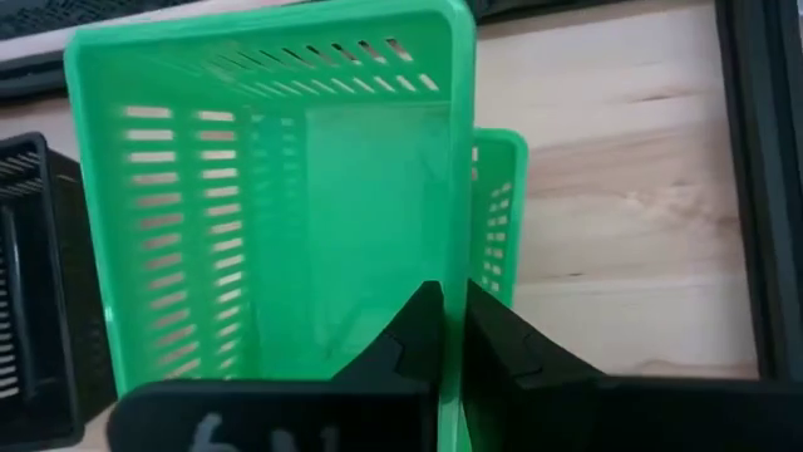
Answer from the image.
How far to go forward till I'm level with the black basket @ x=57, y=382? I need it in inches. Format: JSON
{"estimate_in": 4.5}
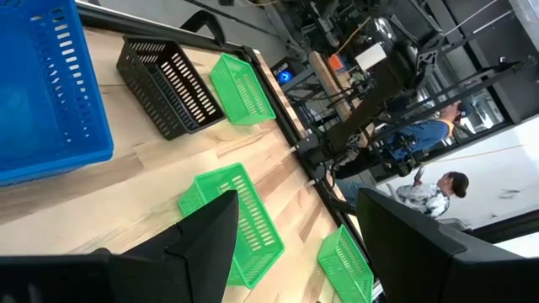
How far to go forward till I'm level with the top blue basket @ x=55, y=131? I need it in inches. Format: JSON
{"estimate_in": 6.7}
